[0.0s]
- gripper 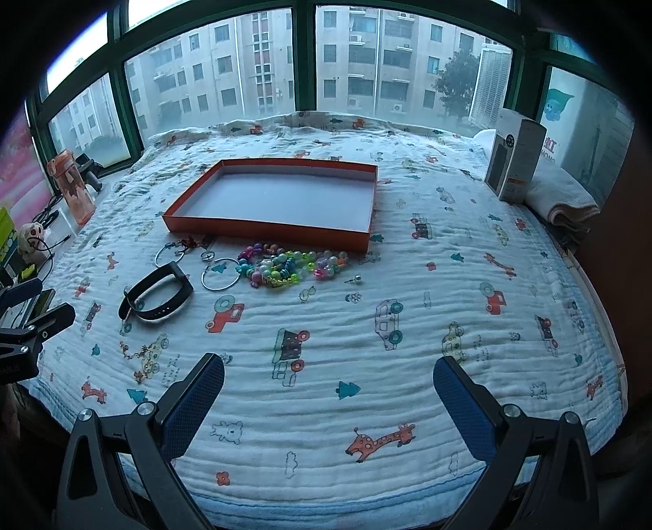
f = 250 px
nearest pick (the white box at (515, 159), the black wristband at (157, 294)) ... the black wristband
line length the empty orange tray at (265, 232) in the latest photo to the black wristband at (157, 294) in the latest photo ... 156 mm
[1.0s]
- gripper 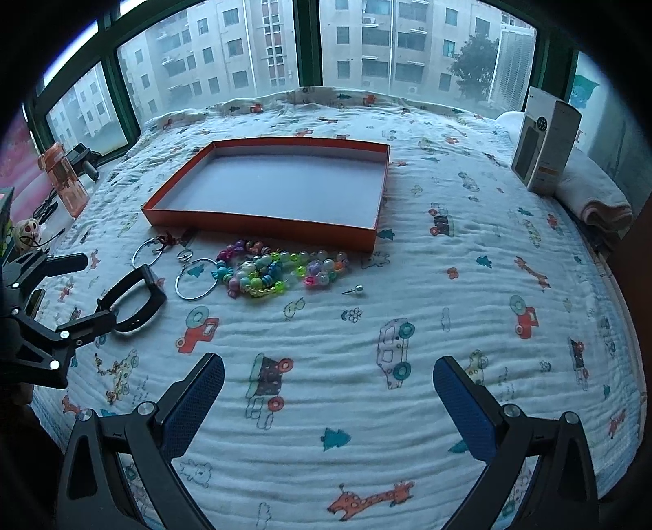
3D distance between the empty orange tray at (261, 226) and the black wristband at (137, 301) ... 158 mm
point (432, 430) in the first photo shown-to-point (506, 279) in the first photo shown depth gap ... 99 mm
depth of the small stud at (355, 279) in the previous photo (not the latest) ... 260 mm
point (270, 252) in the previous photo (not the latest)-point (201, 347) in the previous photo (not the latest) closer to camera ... point (201, 347) in the previous photo (not the latest)
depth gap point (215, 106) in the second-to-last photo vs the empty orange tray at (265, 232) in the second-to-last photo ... 256 mm
